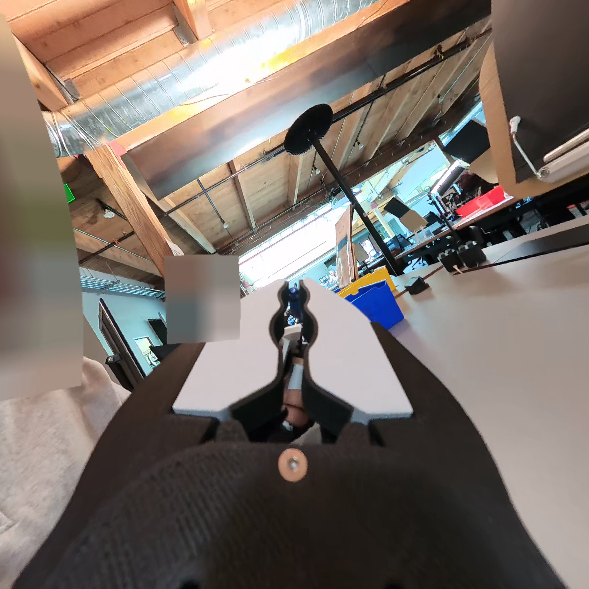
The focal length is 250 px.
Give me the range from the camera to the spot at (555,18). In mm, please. 269 mm.
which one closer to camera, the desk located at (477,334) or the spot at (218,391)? The spot at (218,391).
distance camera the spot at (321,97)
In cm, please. 238.1 cm.
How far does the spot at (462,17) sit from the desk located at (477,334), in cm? 401.7 cm.
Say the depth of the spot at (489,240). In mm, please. 2194 mm.
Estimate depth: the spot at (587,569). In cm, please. 10.8 cm.
